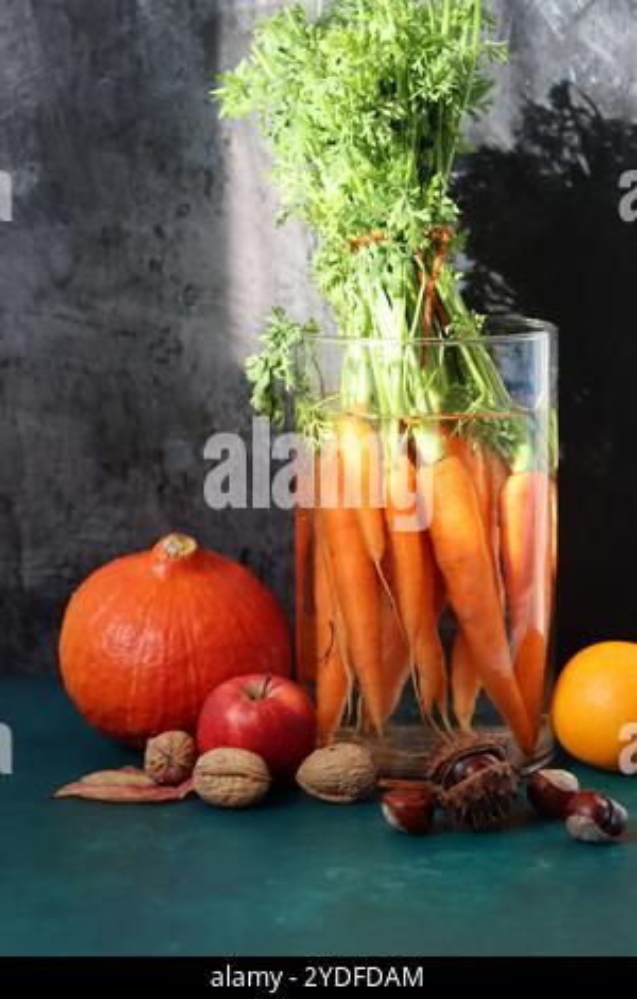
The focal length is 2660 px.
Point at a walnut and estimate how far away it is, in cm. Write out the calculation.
Pixel: (338, 774)
Edge pixels: (298, 776), (374, 770)
Apparent size = sqrt((374 - 298)**2 + (776 - 770)**2) = 76 px
Actual size ~ 4.2 cm
Distance = focal length * actual size / apparent size = 2660 * 4.2 / 76 = 147.0 cm
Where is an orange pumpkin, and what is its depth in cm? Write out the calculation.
Pixel: (166, 638)
Edge pixels: (64, 681), (270, 594)
Apparent size = sqrt((270 - 64)**2 + (681 - 594)**2) = 224 px
Actual size ~ 13.1 cm
Distance = focal length * actual size / apparent size = 2660 * 13.1 / 224 = 155.6 cm
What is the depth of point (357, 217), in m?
1.467
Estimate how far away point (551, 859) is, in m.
1.393
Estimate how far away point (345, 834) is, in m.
1.434
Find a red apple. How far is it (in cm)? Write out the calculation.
Pixel: (260, 721)
Edge pixels: (204, 706), (315, 736)
Apparent size = sqrt((315 - 204)**2 + (736 - 706)**2) = 115 px
Actual size ~ 6.4 cm
Distance = focal length * actual size / apparent size = 2660 * 6.4 / 115 = 148.0 cm
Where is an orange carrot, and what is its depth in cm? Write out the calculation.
Pixel: (476, 589)
Edge pixels: (440, 460), (525, 751)
Apparent size = sqrt((525 - 440)**2 + (751 - 460)**2) = 303 px
Actual size ~ 16.9 cm
Distance = focal length * actual size / apparent size = 2660 * 16.9 / 303 = 148.4 cm
